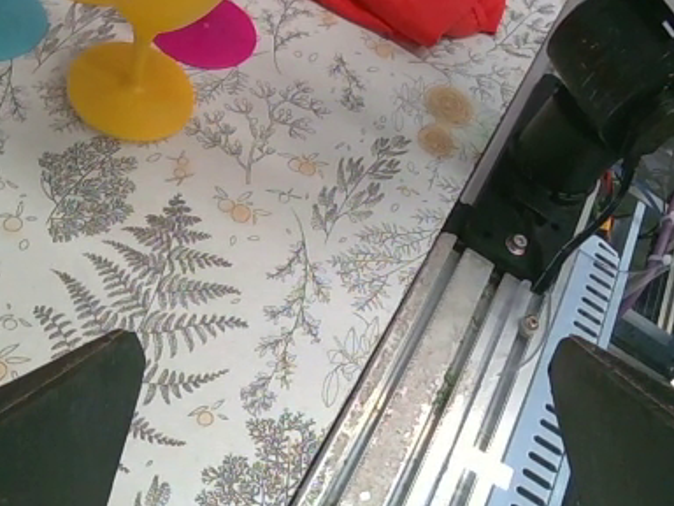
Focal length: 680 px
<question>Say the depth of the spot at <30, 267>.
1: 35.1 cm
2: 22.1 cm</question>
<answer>1</answer>
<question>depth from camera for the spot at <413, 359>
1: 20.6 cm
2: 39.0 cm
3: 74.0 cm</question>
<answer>2</answer>
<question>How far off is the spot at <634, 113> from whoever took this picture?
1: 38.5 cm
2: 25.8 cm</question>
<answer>1</answer>
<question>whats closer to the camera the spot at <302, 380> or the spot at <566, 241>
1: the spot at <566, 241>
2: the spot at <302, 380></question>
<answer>2</answer>
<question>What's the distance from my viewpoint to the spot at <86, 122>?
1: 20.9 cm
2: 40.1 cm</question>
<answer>2</answer>
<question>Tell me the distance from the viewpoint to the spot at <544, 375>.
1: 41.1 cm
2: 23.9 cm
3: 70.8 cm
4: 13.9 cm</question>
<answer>1</answer>
